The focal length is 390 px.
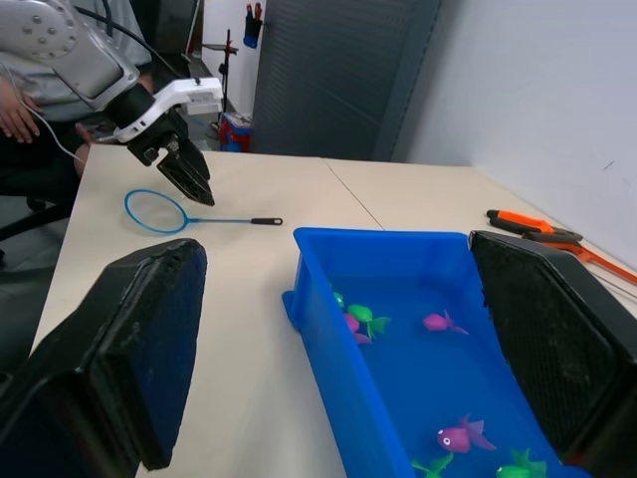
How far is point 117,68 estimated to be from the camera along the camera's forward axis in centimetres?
36.0

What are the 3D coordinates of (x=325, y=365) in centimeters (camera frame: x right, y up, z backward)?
(0.6, -9.7, -28.8)

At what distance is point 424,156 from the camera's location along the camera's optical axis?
105.6cm

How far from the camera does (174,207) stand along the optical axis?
493 mm

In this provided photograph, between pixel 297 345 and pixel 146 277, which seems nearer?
pixel 146 277

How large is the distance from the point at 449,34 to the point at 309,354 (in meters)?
0.93

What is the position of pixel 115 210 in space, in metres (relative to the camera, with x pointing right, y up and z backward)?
(-0.239, 0.029, -0.457)

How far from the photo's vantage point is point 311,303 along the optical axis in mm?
312

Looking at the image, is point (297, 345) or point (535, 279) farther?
point (297, 345)

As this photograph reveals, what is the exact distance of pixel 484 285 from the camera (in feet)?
0.31

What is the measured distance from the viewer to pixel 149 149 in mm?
406

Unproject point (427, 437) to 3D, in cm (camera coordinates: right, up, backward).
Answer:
(7.8, -14.4, -27.4)

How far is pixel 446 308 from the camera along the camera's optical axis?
406 millimetres

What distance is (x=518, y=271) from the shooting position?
0.08m

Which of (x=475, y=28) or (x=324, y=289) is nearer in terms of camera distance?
(x=324, y=289)

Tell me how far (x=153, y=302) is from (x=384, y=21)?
1033mm

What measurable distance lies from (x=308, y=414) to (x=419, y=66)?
88.0cm

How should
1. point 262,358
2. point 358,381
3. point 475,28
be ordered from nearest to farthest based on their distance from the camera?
1. point 358,381
2. point 262,358
3. point 475,28

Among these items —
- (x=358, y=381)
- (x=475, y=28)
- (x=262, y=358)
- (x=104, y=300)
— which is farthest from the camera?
(x=475, y=28)

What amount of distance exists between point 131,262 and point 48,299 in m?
0.33

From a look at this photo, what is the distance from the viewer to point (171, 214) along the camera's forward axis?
0.48 m

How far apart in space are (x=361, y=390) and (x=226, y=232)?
0.994 ft
